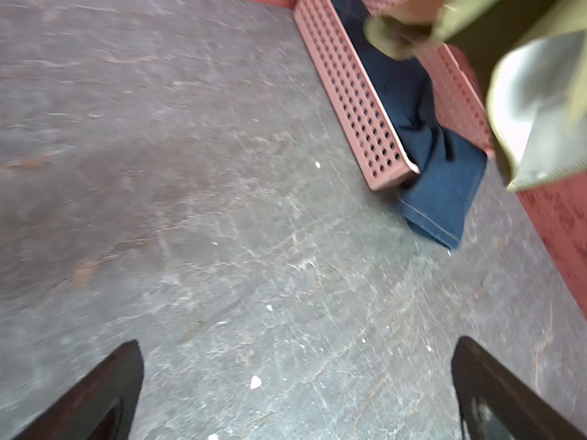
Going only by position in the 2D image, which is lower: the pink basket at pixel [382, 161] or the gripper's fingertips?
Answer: the gripper's fingertips
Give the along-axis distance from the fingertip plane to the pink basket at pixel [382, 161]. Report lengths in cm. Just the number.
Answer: 31.2
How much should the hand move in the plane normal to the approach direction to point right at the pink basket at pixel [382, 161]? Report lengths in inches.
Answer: right by 4.5, down by 3.1
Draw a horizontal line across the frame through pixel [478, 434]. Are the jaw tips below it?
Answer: no
